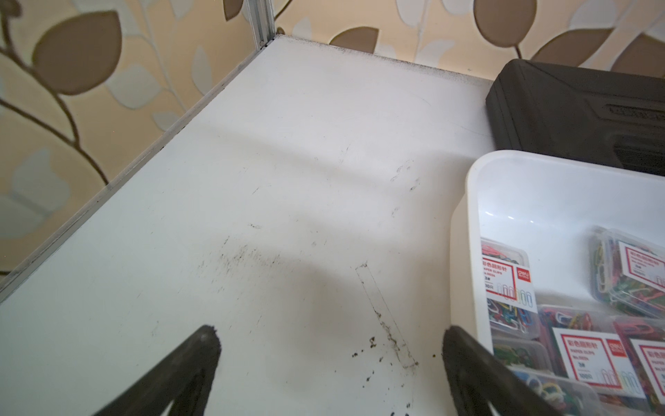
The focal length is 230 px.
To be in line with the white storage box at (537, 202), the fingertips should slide 7.9 inches to the right.
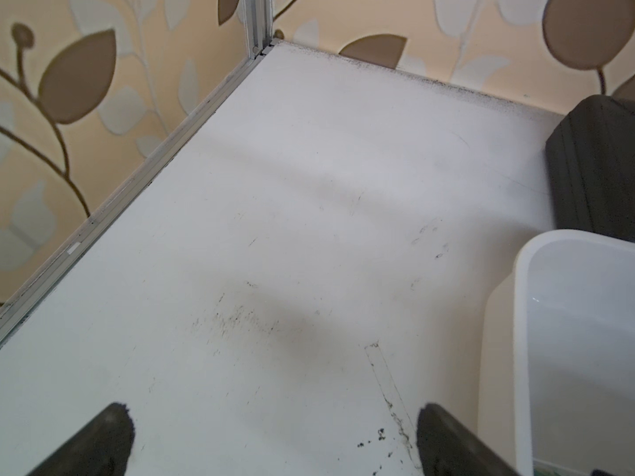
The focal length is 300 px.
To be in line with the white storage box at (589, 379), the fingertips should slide 9.5 inches to the right.
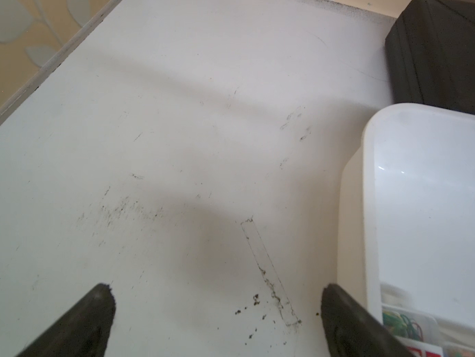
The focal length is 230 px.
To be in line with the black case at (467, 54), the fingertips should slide 9.9 inches to the right.
